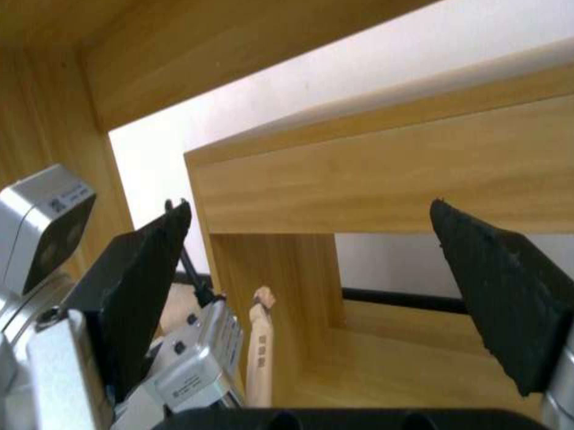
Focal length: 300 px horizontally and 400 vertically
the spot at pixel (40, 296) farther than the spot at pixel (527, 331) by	3.5 inches.
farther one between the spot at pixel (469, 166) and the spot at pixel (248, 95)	The spot at pixel (248, 95).
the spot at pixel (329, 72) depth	29.8 inches.
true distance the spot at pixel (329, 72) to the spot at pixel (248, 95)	10.1 inches.
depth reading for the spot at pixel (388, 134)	10.1 inches.
